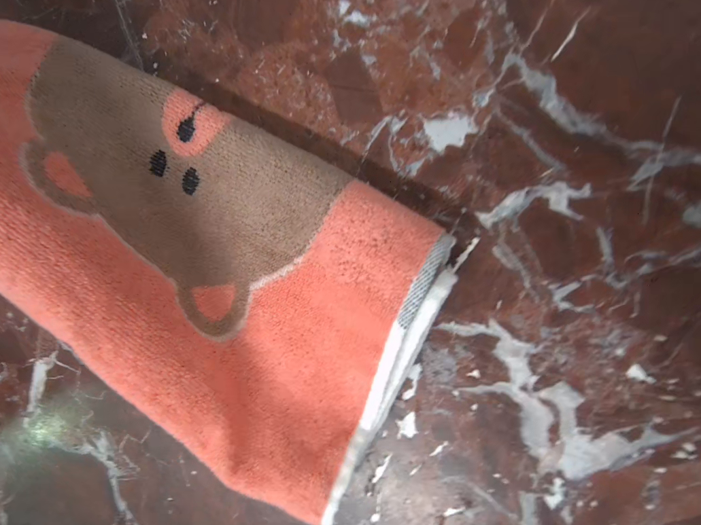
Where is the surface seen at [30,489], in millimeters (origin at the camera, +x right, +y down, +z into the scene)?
(-204, 136, 272)

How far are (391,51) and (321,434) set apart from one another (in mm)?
160

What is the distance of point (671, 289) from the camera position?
0.185 metres

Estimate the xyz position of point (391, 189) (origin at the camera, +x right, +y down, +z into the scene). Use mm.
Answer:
(18, -30, 210)

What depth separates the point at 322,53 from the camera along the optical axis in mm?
215

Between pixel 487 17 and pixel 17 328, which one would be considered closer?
pixel 487 17

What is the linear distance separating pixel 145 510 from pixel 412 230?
0.700 ft

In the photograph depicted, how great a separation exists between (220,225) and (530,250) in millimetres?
136

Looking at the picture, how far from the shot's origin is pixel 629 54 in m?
0.186

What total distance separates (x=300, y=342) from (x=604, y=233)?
0.131m

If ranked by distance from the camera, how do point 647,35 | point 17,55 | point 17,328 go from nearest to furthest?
point 647,35 → point 17,55 → point 17,328

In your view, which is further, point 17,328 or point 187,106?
point 17,328

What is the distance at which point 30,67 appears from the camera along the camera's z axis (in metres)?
0.207

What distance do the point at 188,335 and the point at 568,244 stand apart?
0.161 metres

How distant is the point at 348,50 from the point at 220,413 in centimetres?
15.9

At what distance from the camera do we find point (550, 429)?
7.73 inches

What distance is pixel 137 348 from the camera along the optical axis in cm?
17.2

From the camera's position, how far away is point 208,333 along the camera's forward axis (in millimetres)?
203

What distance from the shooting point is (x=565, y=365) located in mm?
194

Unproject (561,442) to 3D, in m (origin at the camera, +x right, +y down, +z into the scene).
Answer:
(0.088, 0.071, 0.195)

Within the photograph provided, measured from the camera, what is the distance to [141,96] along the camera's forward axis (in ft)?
0.702

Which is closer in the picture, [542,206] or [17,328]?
[542,206]

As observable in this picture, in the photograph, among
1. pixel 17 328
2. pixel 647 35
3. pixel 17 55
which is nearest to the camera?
pixel 647 35
